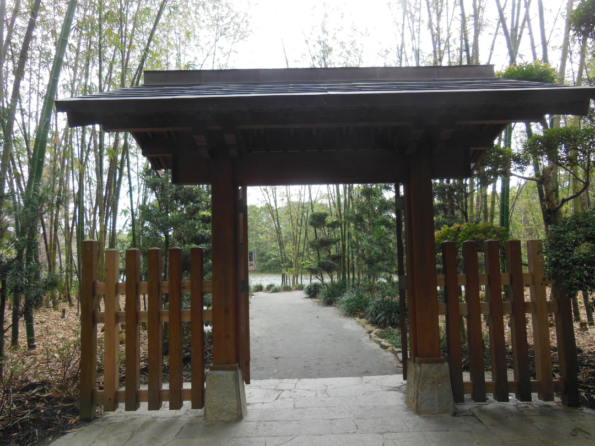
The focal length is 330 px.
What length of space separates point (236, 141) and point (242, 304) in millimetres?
1180

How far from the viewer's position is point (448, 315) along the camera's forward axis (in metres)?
2.20

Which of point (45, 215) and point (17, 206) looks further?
point (45, 215)

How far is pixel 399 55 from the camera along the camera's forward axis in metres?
6.08

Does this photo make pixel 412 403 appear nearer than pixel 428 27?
Yes

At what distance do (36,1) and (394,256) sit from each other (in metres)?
5.36

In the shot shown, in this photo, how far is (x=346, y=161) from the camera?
93.0 inches

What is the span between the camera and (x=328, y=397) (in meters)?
2.48

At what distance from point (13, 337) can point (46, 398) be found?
156 cm

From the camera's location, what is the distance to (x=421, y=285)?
2.22 m

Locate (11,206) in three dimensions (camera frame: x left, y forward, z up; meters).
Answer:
(2.23, 2.61, 0.13)

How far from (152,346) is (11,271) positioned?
3.95 ft

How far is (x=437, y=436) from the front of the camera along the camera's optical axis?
1852 mm

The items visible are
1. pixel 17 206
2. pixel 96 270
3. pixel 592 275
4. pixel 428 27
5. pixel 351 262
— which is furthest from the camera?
pixel 351 262

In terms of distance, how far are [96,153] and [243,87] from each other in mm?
3086

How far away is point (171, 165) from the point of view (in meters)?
2.62

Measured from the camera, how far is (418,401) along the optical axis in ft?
6.96

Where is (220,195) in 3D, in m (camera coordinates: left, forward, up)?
(0.52, 2.25, 0.19)

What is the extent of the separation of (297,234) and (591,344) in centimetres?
993

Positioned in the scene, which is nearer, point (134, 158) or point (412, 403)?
point (412, 403)

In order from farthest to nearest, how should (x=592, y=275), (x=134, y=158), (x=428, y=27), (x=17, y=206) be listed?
(x=134, y=158) > (x=428, y=27) > (x=17, y=206) > (x=592, y=275)

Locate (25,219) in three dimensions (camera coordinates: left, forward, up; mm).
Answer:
(2129, 2617, 28)

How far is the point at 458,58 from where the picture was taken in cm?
598
